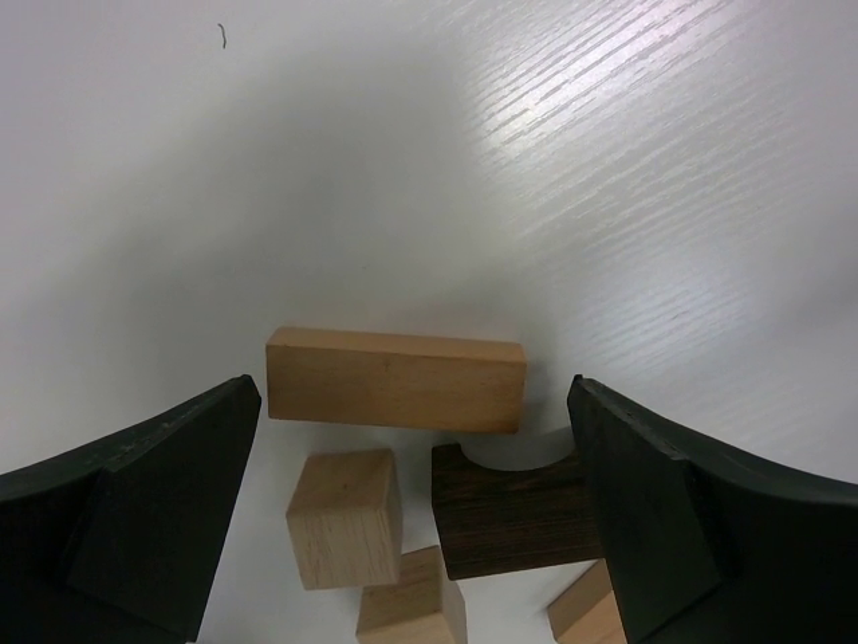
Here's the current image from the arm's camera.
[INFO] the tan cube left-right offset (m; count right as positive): -0.018
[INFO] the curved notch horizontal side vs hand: right
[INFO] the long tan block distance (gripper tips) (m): 0.005
